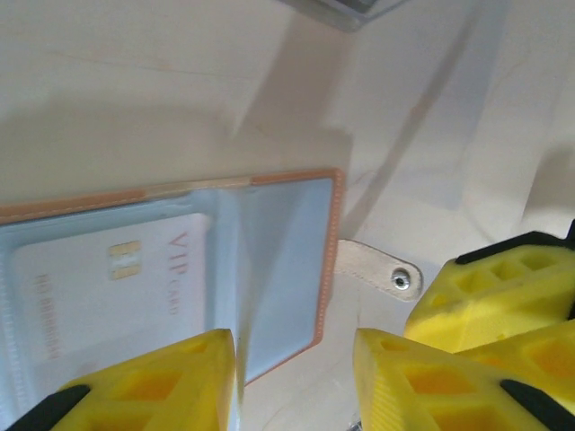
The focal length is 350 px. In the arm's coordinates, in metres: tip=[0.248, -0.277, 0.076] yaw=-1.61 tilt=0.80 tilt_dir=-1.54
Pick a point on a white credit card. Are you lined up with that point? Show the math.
White credit card: at (109, 296)
Where the gripper would land if lowered straight down: (191, 274)
Offset right in the picture ≈ -0.028 m
Offset up in the picture ≈ 0.005 m, after correcting for the viewing angle (in raw pixels, the point is below the landing spot)
Picture right, in the arm's axes = (cos(yaw), sin(yaw)) = (cos(-1.61), sin(-1.61)) = (-0.039, -0.999)
Picture up, in the arm's axes = (-sin(yaw), cos(yaw)) = (0.999, -0.039)
Move = offset right × picture right + offset up × picture up = -0.028 × (-0.039, -0.999) + 0.005 × (0.999, -0.039) = (0.006, 0.028) m
Goal = tip + move = (0.248, -0.277) + (0.006, 0.028) = (0.254, -0.249) m
Distance to move = √(0.006² + 0.028²) = 0.029 m
Lined up (within 0.02 m)? 0.029 ≥ 0.02, so no
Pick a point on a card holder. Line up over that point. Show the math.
Card holder: at (112, 277)
Where the gripper would land if lowered straight down: (191, 274)
Offset right in the picture ≈ -0.025 m
Offset up in the picture ≈ 0.011 m
Picture right, in the arm's axes = (cos(yaw), sin(yaw)) = (cos(-1.61), sin(-1.61)) = (-0.039, -0.999)
Picture up, in the arm's axes = (-sin(yaw), cos(yaw)) = (0.999, -0.039)
Move = offset right × picture right + offset up × picture up = -0.025 × (-0.039, -0.999) + 0.011 × (0.999, -0.039) = (0.012, 0.025) m
Goal = tip + move = (0.248, -0.277) + (0.012, 0.025) = (0.260, -0.252) m
Distance to move = √(0.012² + 0.025²) = 0.028 m
Lined up before the move (within 0.02 m)? 0.028 ≥ 0.02, so no
